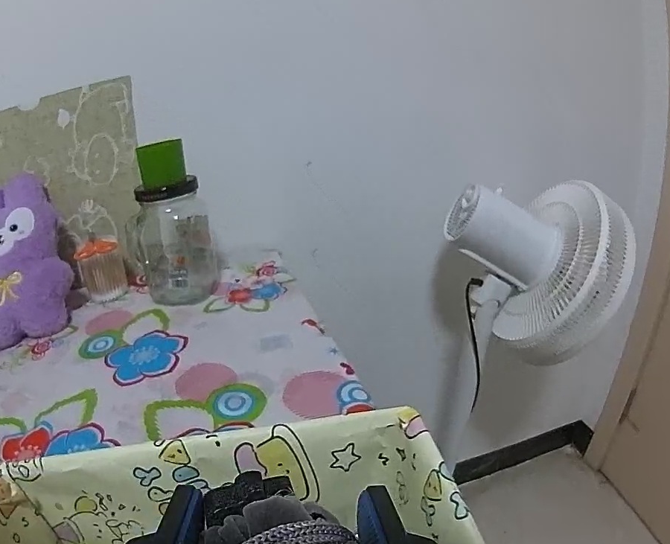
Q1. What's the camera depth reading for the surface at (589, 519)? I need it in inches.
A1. 37.9 inches

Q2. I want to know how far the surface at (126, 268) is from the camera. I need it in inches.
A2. 22.7 inches

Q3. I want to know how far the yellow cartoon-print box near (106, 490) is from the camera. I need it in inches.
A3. 6.4 inches

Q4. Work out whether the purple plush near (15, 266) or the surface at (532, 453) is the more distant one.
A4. the surface at (532, 453)

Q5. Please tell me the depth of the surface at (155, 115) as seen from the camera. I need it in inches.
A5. 21.9 inches

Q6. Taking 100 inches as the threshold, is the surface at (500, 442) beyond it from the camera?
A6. no

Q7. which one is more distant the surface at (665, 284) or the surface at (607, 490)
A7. the surface at (607, 490)

